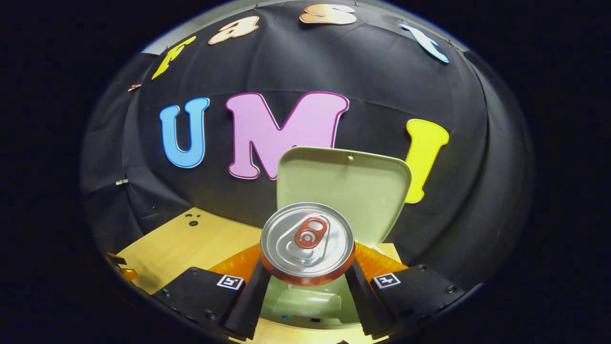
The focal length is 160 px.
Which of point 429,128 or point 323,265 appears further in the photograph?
point 429,128

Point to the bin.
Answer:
(310,303)

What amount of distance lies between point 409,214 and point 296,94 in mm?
543

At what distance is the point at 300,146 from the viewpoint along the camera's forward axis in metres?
0.185

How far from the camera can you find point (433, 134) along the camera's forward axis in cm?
29.7

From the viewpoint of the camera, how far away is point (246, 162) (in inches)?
17.54

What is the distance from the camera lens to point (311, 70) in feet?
1.000

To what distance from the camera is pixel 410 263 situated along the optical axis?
52.6 centimetres

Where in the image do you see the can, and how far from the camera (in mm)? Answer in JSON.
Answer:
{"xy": [306, 243], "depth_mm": 81}

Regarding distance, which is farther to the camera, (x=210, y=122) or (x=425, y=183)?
(x=210, y=122)

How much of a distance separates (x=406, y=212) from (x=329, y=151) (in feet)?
1.412

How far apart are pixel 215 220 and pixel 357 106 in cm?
82.6

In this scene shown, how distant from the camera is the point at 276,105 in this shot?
1.171 feet

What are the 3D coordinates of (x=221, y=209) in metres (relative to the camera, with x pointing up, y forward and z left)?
(-0.168, 0.620, 0.392)

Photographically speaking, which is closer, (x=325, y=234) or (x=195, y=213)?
(x=325, y=234)

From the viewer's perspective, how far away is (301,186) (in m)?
0.207

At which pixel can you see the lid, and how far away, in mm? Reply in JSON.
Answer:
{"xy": [343, 186], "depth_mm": 195}

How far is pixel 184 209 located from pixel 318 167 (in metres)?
0.956

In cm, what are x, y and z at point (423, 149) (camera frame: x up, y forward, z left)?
(8.6, 32.3, -32.0)

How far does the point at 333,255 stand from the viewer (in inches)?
3.01
